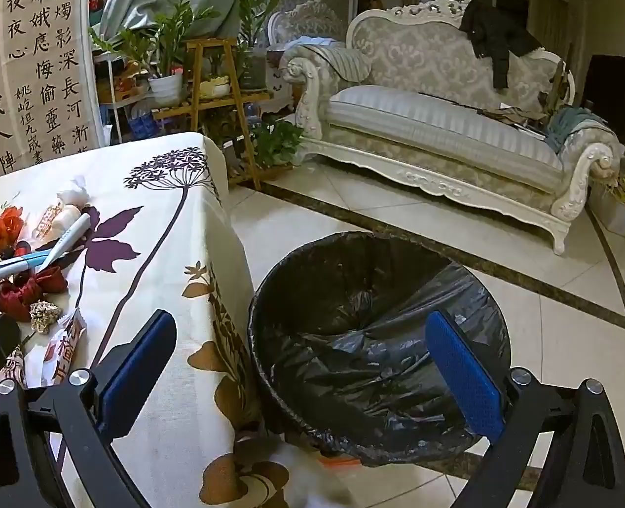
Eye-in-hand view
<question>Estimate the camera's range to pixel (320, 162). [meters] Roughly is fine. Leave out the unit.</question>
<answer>1.77</answer>
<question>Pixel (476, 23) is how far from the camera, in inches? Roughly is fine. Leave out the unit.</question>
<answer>51</answer>
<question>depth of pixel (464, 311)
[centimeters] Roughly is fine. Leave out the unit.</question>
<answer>32</answer>
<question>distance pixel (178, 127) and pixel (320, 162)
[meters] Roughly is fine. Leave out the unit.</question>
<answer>0.85</answer>
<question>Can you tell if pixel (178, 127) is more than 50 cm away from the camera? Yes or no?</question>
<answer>yes</answer>
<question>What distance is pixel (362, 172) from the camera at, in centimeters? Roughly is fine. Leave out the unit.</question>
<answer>170</answer>
